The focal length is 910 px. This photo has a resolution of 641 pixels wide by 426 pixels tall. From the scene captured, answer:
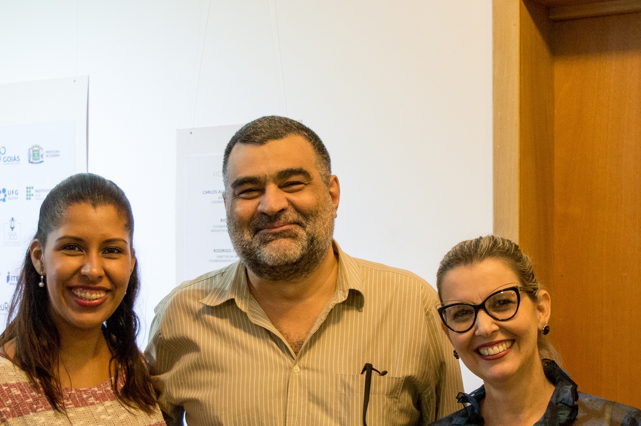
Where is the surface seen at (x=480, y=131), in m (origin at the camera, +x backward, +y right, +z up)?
(-2.34, 0.40, 0.20)

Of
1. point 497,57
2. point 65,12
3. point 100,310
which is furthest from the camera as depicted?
point 65,12

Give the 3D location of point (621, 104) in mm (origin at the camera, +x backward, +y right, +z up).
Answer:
(-2410, 781, 277)

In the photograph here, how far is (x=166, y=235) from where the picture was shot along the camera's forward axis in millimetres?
2744

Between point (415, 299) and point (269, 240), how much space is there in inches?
13.1

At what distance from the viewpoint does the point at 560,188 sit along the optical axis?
2452 mm

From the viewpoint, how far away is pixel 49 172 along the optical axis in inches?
116

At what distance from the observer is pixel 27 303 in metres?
1.68

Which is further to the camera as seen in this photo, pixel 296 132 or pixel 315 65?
pixel 315 65

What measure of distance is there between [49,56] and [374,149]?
1204 mm

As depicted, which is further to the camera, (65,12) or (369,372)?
(65,12)

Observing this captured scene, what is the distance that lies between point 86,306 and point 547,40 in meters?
1.46

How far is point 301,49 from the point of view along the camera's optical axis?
259 centimetres

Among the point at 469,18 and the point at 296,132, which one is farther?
the point at 469,18

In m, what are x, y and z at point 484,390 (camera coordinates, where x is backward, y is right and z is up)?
(-1.61, 0.30, -0.32)

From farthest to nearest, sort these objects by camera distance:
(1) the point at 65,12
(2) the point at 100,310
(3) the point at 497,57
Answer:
1. (1) the point at 65,12
2. (3) the point at 497,57
3. (2) the point at 100,310

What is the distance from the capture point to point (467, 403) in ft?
5.38

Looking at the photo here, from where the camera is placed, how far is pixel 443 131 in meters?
2.39

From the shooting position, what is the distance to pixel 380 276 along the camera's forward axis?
1.85 m

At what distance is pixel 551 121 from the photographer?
2.46 m

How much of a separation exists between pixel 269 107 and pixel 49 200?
41.1 inches

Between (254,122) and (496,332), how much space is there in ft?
2.14

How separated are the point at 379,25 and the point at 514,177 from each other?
0.56 m
